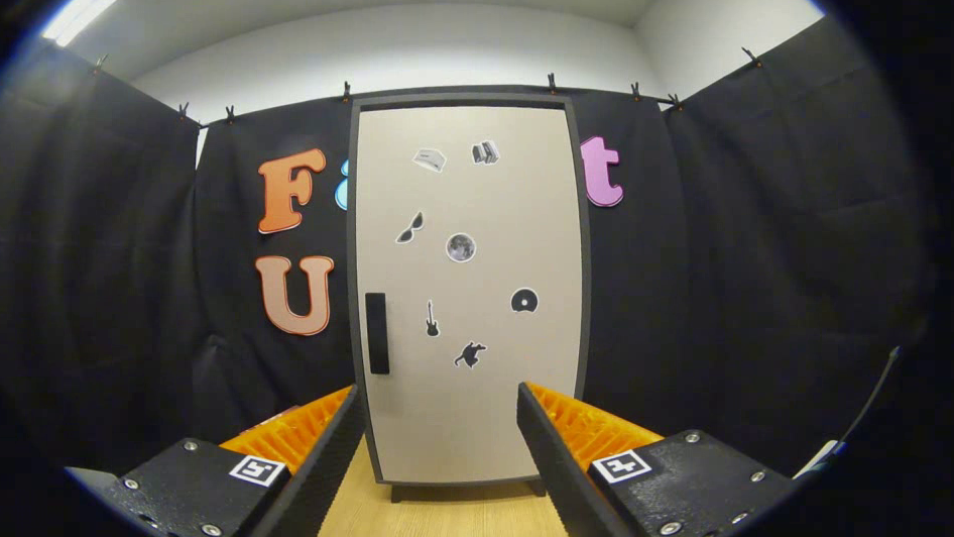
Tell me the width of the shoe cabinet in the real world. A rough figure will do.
35 cm
